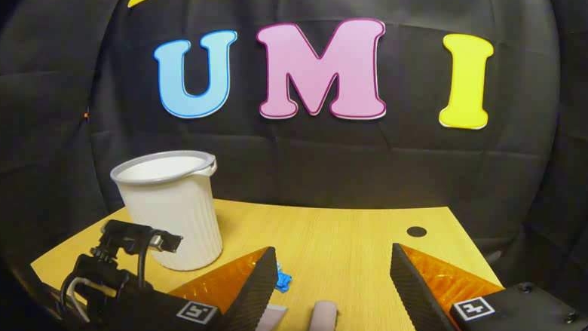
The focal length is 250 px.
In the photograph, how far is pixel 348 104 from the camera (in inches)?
23.37

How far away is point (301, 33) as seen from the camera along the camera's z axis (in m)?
0.553

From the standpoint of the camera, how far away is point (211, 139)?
0.729 meters

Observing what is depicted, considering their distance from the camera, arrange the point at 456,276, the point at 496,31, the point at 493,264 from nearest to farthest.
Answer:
the point at 456,276 → the point at 496,31 → the point at 493,264

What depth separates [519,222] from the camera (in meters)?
0.589

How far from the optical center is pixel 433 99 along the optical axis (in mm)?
537

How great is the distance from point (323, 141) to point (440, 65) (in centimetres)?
40.4

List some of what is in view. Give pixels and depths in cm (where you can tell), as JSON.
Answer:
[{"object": "dustpan", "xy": [270, 323], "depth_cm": 31.6}, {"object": "trash", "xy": [283, 280]}, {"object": "bin", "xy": [169, 207], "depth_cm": 39.1}]

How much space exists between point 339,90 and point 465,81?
1.177 feet

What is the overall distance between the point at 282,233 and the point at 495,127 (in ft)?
2.283

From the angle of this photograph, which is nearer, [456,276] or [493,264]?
[456,276]

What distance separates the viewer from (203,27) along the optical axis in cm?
60.9

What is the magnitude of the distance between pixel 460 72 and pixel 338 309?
697 millimetres

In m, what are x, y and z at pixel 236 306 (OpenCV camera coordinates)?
(-0.027, 0.068, 0.084)

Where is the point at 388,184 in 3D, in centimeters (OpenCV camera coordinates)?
(27.1, 6.5, 65.5)

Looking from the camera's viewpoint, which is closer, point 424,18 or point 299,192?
point 424,18

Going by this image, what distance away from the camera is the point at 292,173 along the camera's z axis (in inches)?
27.92

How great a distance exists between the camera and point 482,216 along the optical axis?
24.42 inches
